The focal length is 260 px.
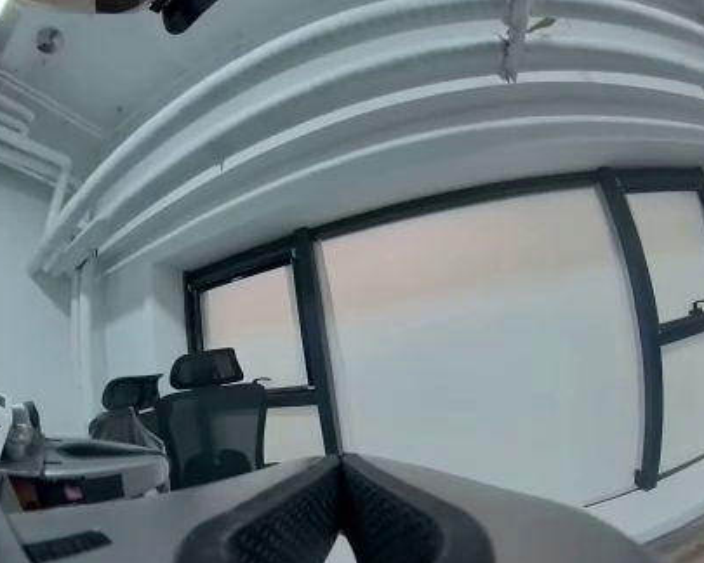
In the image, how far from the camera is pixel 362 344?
51.85 inches

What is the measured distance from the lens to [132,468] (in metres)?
0.119

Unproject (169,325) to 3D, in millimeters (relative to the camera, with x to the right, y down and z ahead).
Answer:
(-1182, 254, 1461)

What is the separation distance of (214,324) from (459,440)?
1612 millimetres

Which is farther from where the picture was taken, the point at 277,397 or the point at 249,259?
the point at 249,259

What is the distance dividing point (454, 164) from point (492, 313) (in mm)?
706

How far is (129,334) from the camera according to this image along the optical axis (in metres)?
1.402

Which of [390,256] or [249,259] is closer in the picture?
[390,256]

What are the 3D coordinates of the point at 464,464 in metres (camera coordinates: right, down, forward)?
(0.571, 0.875, 1.035)

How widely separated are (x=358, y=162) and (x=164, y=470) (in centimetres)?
125.5

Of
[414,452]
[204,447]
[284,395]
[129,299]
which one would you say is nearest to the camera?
[204,447]

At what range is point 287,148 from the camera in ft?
3.875

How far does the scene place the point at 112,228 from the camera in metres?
1.243

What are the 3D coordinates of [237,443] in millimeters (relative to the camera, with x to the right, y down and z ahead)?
(-495, 687, 925)

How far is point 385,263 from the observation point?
1.381m

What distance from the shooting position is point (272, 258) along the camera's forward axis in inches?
59.62

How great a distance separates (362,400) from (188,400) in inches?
33.63

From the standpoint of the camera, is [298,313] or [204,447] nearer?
[204,447]

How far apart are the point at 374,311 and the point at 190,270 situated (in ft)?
4.365

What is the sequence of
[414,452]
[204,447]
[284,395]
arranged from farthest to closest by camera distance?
1. [284,395]
2. [414,452]
3. [204,447]

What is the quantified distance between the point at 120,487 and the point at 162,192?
1.445 m

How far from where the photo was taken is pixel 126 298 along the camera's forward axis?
1.484m

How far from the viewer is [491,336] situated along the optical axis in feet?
3.793
